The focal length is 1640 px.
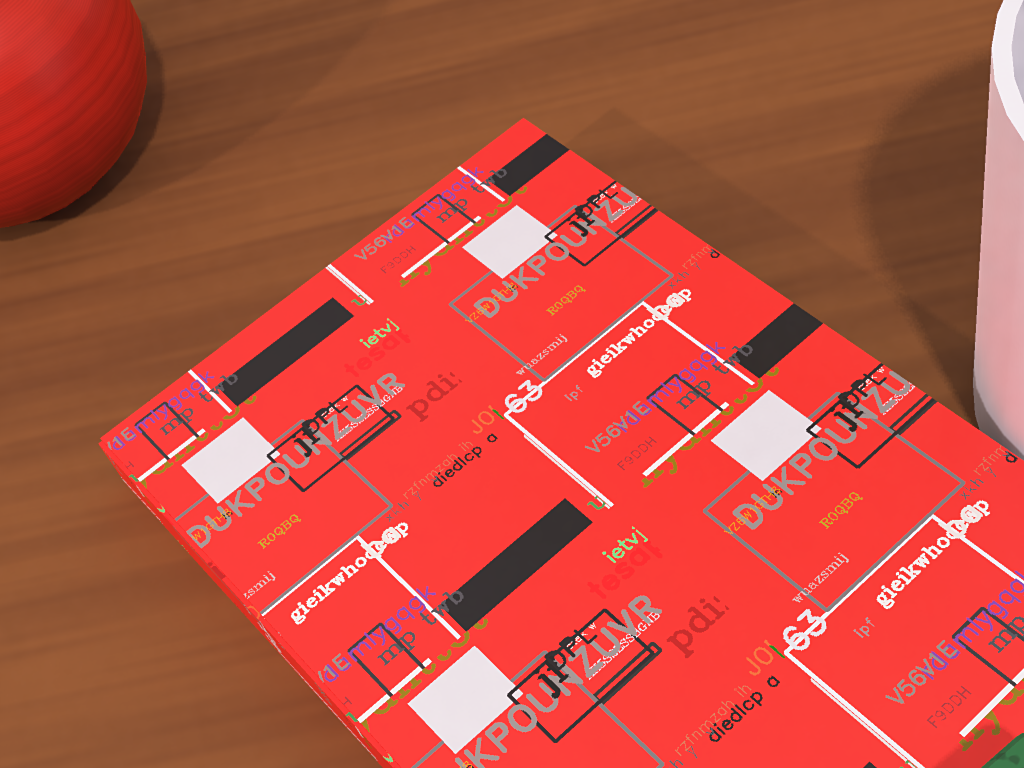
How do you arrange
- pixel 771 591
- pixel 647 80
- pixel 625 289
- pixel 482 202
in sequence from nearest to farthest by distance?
pixel 771 591 < pixel 625 289 < pixel 482 202 < pixel 647 80

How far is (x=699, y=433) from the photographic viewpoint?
1.053 feet

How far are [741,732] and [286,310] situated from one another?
0.141 m

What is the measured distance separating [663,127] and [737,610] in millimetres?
143

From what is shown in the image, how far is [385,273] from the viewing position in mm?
362

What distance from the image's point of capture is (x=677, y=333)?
0.337m

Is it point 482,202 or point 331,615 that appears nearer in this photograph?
point 331,615

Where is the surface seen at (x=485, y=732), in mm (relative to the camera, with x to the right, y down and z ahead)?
(-5, 62, 292)

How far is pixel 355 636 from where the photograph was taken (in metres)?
0.308

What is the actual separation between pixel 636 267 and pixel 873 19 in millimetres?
105

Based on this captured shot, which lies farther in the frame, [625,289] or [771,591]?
[625,289]

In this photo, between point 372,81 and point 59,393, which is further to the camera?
point 372,81

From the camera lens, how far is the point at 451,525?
319mm

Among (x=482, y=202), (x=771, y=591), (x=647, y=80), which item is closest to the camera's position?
(x=771, y=591)

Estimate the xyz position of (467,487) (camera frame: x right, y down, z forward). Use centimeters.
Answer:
(-0.9, 2.0, 32.4)

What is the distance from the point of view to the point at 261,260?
1.294 ft

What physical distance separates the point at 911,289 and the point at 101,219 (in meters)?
0.200

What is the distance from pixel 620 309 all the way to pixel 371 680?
0.095 meters

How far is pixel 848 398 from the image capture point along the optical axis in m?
0.319

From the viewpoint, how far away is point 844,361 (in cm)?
32.5

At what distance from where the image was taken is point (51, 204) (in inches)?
15.56

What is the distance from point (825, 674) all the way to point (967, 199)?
129 millimetres

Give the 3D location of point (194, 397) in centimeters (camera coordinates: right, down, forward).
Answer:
(-6.8, 0.3, 35.1)
